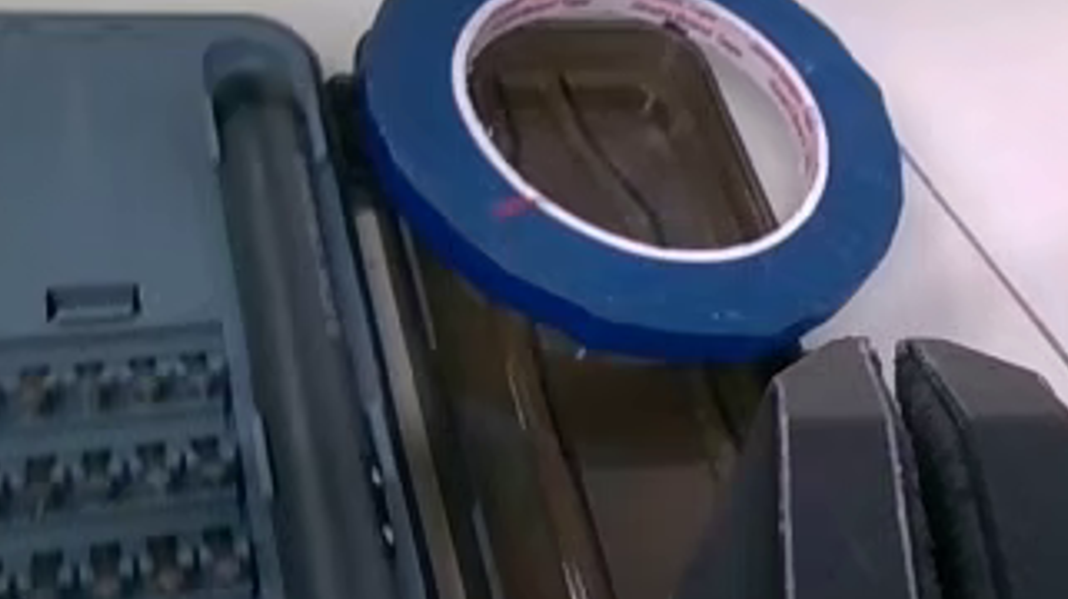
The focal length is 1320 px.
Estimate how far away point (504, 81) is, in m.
0.285
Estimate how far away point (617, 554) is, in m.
0.227
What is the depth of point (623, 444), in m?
0.240
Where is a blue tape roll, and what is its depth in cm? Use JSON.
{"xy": [736, 304], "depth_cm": 25.0}
